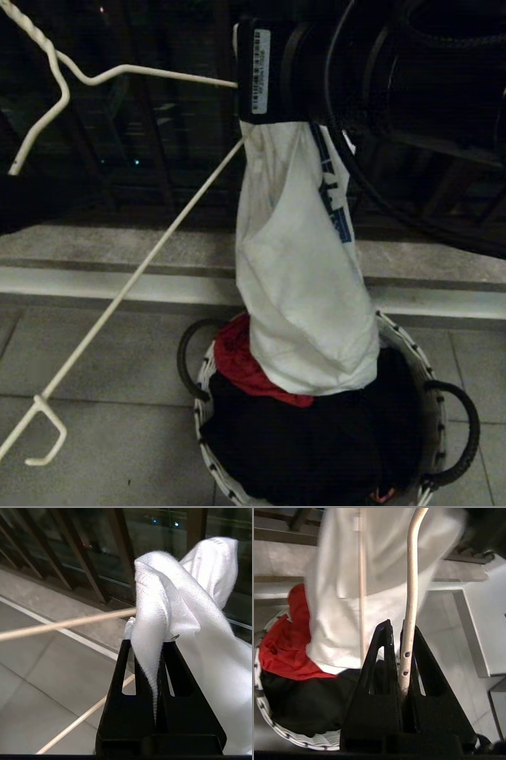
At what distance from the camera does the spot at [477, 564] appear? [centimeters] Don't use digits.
One hundred twenty-three centimetres.
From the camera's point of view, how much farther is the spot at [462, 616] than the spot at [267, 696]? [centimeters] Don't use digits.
One hundred three centimetres.
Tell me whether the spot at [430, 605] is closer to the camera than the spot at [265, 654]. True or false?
False.
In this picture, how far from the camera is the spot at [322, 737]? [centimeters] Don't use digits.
Fifty-one centimetres.
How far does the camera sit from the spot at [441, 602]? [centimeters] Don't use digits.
One hundred forty centimetres.
